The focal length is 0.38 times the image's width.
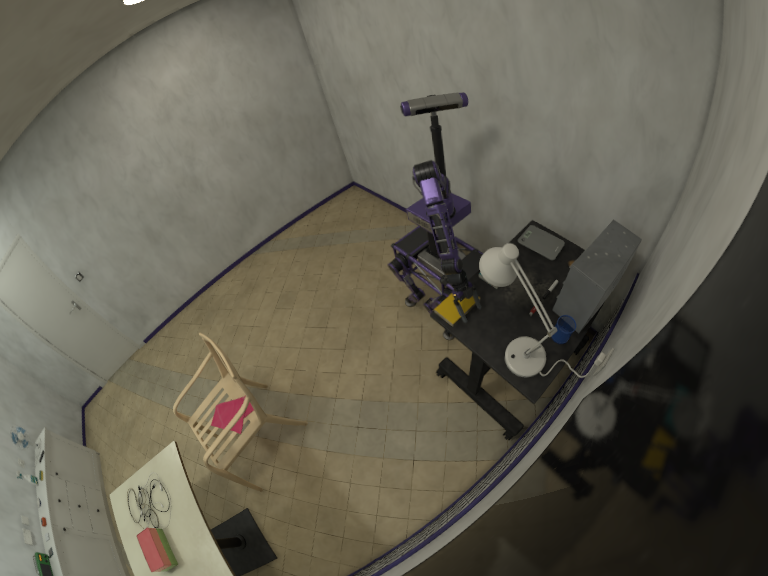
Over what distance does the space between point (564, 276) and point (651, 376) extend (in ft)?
4.031

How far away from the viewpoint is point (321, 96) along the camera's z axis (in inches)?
99.65

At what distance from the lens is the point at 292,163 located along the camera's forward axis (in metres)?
2.806

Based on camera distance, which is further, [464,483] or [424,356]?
[424,356]

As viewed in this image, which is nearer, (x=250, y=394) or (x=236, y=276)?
(x=250, y=394)

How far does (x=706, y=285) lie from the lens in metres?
0.120

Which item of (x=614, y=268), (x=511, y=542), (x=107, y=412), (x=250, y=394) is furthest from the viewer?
(x=107, y=412)

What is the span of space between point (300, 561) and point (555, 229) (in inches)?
102.79

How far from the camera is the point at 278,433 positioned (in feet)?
5.810

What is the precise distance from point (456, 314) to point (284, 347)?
1556 millimetres

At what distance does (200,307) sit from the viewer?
108.29 inches

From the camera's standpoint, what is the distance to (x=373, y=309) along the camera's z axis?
2257 mm

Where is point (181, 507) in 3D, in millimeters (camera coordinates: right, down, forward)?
(-988, 1071, 870)

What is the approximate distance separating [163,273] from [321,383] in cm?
213.3

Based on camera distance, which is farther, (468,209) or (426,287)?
(426,287)

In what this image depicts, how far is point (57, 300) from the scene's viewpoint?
5.294 feet

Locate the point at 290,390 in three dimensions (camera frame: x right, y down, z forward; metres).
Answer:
(-0.689, 0.756, 1.966)

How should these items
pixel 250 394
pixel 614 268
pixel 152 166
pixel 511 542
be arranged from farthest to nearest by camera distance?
pixel 152 166 → pixel 250 394 → pixel 614 268 → pixel 511 542

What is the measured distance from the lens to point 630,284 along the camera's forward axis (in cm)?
122.3

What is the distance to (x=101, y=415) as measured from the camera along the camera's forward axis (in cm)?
209.3

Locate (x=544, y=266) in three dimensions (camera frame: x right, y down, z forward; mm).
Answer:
(777, -104, 1250)

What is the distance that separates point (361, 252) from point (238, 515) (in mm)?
2443

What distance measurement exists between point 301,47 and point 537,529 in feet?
10.838
